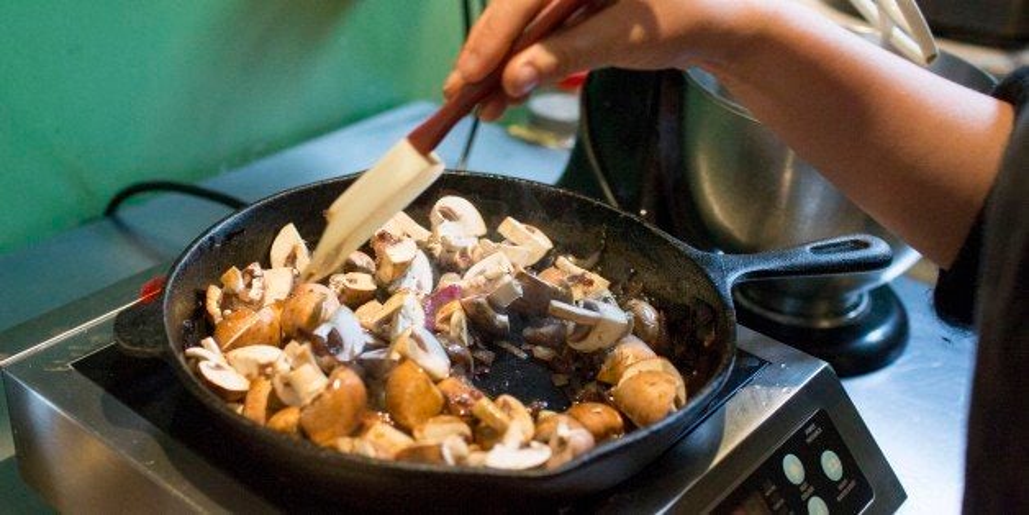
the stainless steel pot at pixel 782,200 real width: 18.2cm.
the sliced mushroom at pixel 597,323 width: 2.6cm.
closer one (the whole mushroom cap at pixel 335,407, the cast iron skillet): The whole mushroom cap.
